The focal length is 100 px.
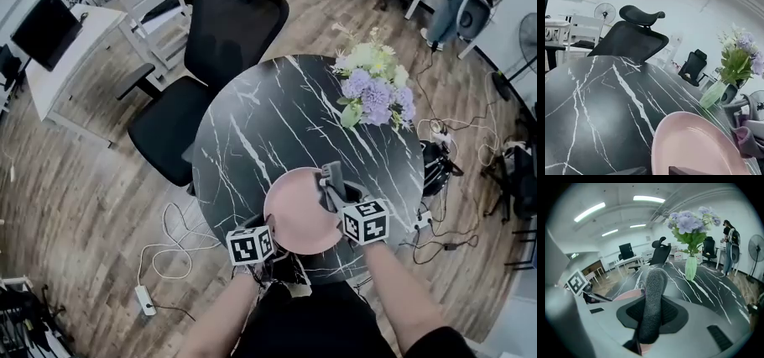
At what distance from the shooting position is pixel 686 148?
163 mm

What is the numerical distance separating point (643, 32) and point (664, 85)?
1.737ft

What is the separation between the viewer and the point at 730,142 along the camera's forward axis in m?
0.191

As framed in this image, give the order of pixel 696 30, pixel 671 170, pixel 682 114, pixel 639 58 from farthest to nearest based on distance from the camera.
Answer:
pixel 696 30 > pixel 639 58 > pixel 682 114 > pixel 671 170

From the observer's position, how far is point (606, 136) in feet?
0.404

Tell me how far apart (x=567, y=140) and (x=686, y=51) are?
3012mm

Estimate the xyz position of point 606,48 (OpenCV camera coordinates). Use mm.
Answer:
(-346, -301, 735)

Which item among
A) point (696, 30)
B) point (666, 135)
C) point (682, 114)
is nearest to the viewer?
point (666, 135)

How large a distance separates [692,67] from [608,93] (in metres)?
2.553

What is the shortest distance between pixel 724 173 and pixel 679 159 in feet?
0.371

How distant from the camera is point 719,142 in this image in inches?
8.07

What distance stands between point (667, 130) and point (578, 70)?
0.260 m

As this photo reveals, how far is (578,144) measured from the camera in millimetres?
95

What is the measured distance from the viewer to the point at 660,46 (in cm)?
66.5

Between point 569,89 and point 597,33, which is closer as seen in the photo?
point 569,89

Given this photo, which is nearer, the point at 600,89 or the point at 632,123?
the point at 632,123

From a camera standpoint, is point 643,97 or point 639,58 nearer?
point 643,97

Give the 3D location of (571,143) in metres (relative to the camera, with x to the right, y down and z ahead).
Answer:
(-0.103, 0.062, 0.092)

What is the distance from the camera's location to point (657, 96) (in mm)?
293

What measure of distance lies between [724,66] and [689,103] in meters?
0.204

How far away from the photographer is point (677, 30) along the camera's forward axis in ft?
9.110

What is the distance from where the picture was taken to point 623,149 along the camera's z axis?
11.8 centimetres

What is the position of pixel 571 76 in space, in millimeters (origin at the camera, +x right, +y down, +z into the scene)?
(-184, -34, 200)
